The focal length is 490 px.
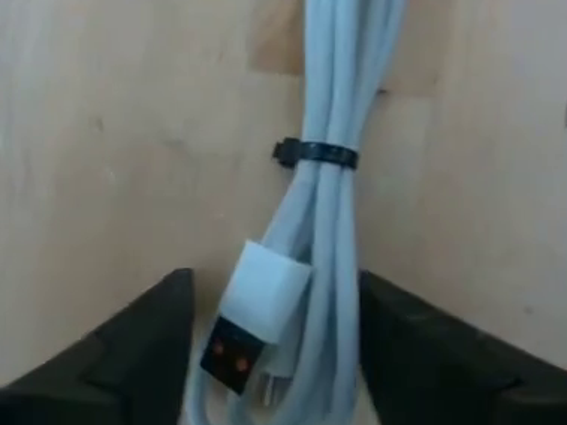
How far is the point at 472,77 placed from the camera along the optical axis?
12.2 centimetres

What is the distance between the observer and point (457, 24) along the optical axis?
12.1 centimetres

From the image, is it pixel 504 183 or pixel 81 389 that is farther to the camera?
pixel 504 183

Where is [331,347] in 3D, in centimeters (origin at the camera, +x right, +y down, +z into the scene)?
(0.9, 2.7, 9.7)

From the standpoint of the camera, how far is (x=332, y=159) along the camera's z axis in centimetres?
9.9

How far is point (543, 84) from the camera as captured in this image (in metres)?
0.126

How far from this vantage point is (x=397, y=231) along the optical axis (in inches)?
4.64

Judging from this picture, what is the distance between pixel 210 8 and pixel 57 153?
0.049 metres

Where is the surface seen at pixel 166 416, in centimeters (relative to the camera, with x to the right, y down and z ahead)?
(-1.9, 3.4, 7.8)

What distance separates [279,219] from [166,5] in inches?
2.26

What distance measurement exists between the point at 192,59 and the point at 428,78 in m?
0.057

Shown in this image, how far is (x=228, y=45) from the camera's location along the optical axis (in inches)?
4.45

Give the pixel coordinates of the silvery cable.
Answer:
(322,202)

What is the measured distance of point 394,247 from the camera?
11.8 cm

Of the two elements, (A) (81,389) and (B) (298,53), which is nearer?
(A) (81,389)

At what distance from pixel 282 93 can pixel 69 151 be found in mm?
51

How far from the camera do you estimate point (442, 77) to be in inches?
4.74
